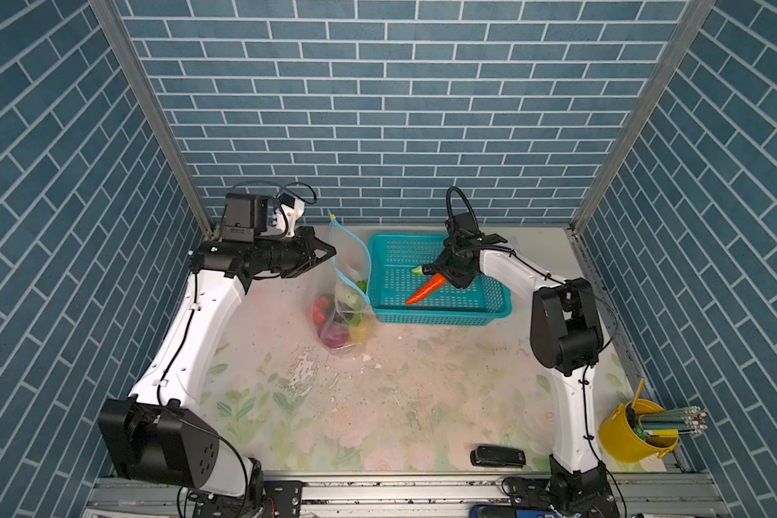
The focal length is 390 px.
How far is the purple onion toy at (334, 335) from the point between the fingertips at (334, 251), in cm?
25.0
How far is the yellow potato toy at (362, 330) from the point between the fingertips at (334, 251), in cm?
24.0
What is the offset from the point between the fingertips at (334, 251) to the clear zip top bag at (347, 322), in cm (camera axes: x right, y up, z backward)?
2.0, -15.2, -7.5
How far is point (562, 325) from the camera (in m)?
0.59
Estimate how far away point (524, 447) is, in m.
0.82
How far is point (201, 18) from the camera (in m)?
0.81
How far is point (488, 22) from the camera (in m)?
0.82
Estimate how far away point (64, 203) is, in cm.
69.4
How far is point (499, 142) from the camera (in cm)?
104.2
